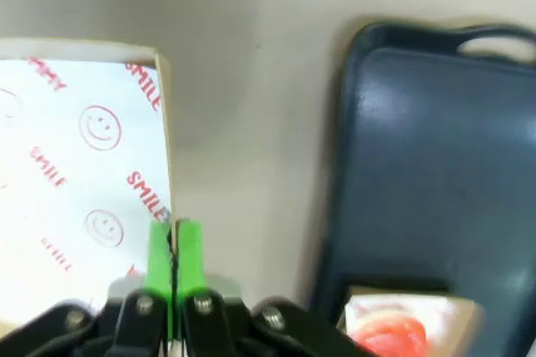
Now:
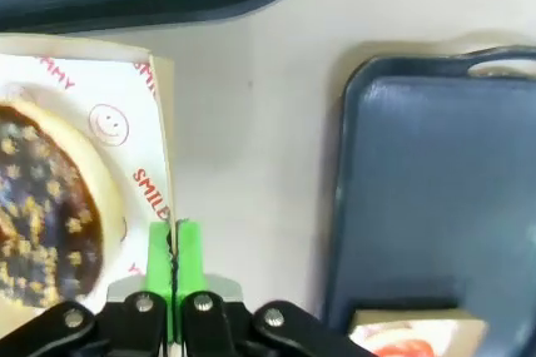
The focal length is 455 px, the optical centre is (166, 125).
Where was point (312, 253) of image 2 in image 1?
[309, 223]
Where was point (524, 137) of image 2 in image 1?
[515, 119]
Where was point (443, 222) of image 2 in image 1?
[438, 199]
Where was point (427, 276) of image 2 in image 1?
[421, 255]
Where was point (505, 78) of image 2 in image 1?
[497, 59]
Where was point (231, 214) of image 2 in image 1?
[231, 177]
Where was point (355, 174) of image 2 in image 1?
[353, 142]
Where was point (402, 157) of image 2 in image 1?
[399, 128]
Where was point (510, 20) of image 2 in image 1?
[501, 7]
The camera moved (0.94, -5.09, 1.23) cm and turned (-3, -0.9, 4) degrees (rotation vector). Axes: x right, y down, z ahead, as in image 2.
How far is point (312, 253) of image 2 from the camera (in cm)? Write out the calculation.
Same point in image 1: (309, 223)
Lens distortion: too large to triangulate
Depth by eye: about 35.1 cm
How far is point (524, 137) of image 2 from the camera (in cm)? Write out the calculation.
Same point in image 1: (515, 119)
Lens distortion: too large to triangulate
Depth by eye: about 28.8 cm
